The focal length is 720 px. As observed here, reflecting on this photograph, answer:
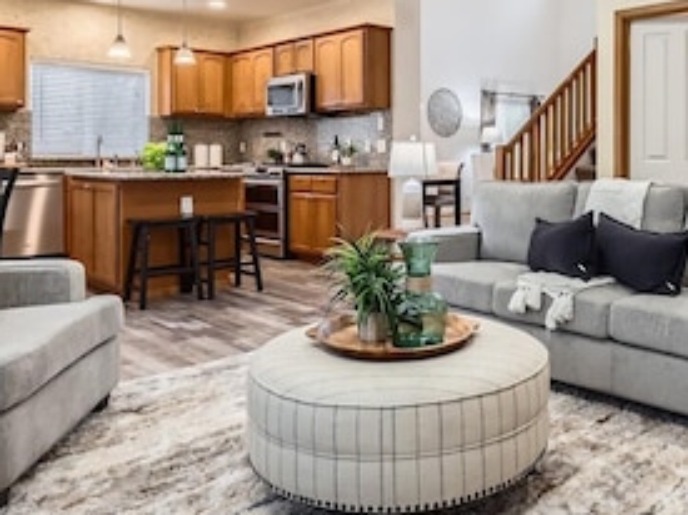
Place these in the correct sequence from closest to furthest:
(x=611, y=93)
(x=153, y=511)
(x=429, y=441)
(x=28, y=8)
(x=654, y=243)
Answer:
(x=429, y=441) → (x=153, y=511) → (x=654, y=243) → (x=611, y=93) → (x=28, y=8)

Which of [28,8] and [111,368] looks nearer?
[111,368]

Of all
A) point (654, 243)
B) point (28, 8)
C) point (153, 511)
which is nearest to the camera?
point (153, 511)

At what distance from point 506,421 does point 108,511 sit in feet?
4.05

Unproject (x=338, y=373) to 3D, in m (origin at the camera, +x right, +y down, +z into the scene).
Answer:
(0.00, 0.33, 2.21)

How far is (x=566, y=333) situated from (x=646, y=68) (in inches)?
104

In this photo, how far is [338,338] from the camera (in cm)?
246

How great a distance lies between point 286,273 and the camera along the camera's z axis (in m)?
6.58

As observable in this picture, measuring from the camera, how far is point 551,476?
2.45 metres

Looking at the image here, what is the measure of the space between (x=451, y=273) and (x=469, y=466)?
1777 mm

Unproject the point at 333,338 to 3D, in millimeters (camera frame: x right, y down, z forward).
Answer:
(-13, 251, 2460)

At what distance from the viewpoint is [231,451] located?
2843 millimetres

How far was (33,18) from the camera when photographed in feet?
25.3

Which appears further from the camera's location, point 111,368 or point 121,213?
point 121,213

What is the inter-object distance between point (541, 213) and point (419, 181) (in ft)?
6.87

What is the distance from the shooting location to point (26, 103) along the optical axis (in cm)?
775

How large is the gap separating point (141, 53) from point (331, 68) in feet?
7.81

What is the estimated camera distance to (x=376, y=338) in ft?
7.82

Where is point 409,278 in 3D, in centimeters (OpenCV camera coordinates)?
(23, 6, 241)

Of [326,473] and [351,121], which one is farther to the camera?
[351,121]

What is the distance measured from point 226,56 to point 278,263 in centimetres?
289

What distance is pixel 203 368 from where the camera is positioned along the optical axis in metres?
3.85

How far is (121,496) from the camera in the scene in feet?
8.40
